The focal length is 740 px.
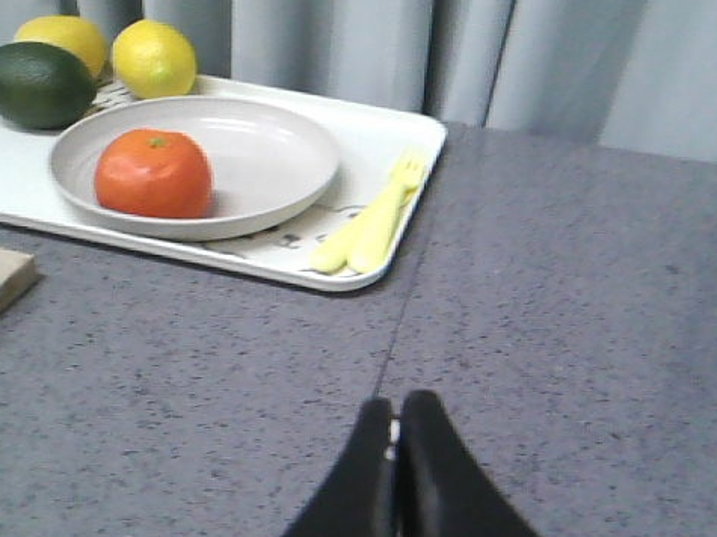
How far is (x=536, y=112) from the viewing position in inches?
26.45

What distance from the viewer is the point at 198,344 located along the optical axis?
0.404 m

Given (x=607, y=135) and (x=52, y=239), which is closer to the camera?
(x=52, y=239)

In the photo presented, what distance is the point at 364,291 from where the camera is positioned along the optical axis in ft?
1.487

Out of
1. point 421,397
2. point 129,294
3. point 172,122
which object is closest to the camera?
point 421,397

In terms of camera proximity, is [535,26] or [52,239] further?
[535,26]

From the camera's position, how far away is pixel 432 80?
689 mm

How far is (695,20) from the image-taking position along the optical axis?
60.1cm

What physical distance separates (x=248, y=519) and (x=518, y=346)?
0.598 feet

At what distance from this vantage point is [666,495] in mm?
338

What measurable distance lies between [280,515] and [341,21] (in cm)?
48.6

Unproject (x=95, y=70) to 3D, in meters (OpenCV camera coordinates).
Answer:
(-0.227, -0.172, 0.657)

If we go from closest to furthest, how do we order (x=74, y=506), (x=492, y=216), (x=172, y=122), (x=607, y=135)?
(x=74, y=506)
(x=492, y=216)
(x=172, y=122)
(x=607, y=135)

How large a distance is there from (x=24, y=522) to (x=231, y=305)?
16.0 cm

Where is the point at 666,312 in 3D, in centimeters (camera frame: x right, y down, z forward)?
(19.1, 2.8, 45.5)

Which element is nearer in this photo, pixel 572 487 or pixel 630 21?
pixel 572 487

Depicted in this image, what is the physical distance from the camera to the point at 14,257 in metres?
0.434

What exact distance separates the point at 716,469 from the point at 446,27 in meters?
0.446

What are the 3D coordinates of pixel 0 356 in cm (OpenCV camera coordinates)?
(-18.0, 4.4, 38.9)

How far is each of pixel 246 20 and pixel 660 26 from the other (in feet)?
1.199

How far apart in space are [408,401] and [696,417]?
322 mm

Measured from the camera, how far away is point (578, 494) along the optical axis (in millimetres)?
336

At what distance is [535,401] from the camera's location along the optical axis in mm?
383
